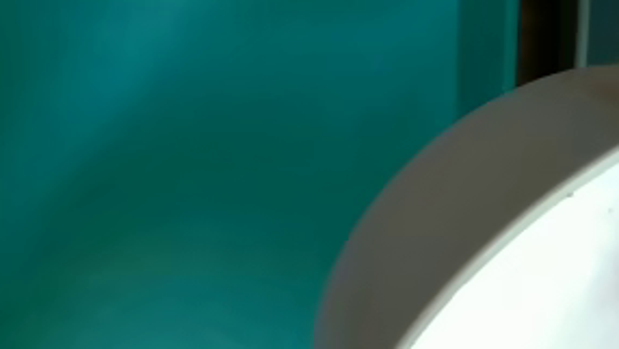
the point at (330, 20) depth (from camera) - 10 inches.
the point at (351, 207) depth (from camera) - 10 inches.
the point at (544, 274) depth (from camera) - 5 inches.
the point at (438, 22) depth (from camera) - 10 inches.
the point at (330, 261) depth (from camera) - 11 inches.
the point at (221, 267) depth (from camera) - 10 inches.
